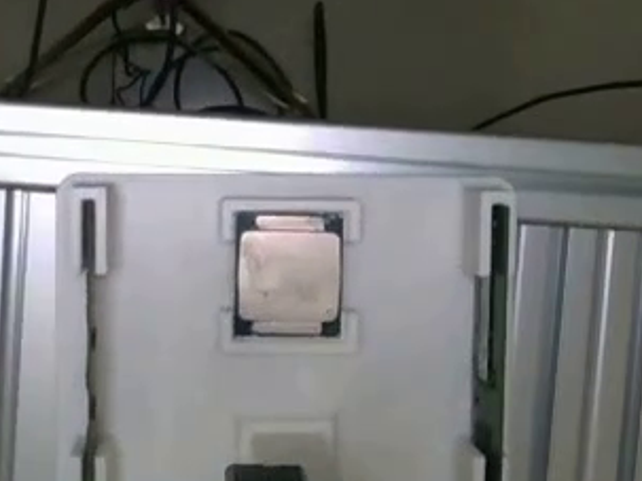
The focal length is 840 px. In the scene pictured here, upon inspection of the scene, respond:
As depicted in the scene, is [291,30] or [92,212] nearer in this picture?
[92,212]

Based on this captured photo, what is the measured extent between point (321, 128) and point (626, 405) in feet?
0.615

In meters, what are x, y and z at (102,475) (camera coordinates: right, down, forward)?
(-0.090, 0.096, 0.340)

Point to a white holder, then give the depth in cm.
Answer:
(378, 401), 37.4 cm

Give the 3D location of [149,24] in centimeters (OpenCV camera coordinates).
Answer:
(-23.2, -29.2, 109.2)

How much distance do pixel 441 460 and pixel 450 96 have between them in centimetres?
93.2

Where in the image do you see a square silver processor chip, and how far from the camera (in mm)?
(289,278), 350 mm

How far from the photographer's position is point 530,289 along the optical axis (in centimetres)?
39.0

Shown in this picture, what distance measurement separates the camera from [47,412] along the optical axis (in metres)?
0.362

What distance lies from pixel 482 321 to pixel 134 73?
810 millimetres

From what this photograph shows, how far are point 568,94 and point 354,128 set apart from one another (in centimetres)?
99.4

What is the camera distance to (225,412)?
363mm

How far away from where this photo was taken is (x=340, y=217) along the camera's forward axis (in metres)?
0.353

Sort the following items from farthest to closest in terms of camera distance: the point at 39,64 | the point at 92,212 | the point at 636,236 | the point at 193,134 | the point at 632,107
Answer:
the point at 632,107
the point at 39,64
the point at 636,236
the point at 193,134
the point at 92,212

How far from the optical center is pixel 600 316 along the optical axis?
397 mm

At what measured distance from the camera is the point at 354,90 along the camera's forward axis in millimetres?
1224

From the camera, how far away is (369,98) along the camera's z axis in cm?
122.9

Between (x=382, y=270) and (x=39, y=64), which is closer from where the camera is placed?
(x=382, y=270)

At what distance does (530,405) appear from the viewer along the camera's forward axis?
15.58 inches
